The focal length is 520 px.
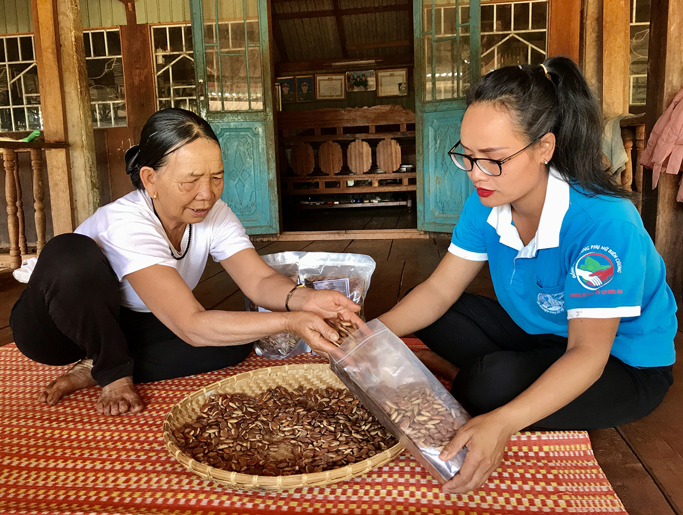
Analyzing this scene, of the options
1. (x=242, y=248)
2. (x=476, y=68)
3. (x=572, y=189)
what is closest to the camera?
(x=572, y=189)

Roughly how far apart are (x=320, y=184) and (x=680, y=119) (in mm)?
4062

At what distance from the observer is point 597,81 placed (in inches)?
160

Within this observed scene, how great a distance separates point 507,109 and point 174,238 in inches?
40.8

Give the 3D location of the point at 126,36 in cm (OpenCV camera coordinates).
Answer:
(-267, -275, 648)

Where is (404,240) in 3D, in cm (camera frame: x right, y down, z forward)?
(55, -14, 456)

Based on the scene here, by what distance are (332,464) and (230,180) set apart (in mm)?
3978

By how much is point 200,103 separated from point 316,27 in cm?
471

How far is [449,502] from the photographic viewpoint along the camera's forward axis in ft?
3.22

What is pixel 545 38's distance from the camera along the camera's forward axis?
619 cm

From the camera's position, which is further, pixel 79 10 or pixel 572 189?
pixel 79 10

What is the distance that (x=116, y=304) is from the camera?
1495 mm

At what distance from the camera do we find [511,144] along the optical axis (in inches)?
42.1

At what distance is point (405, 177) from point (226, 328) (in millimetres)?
4321

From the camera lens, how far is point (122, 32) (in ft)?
21.2

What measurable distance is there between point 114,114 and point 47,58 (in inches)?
129

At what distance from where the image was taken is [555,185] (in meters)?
1.14

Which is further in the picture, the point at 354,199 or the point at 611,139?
the point at 354,199

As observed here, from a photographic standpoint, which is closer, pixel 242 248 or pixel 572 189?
pixel 572 189

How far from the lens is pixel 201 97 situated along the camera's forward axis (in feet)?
15.2

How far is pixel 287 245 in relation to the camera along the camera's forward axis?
4.54m

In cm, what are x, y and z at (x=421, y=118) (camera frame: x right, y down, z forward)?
(69, -120, 449)

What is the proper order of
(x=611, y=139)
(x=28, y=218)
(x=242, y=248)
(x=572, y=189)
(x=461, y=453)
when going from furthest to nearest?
(x=28, y=218) > (x=611, y=139) > (x=242, y=248) > (x=572, y=189) > (x=461, y=453)
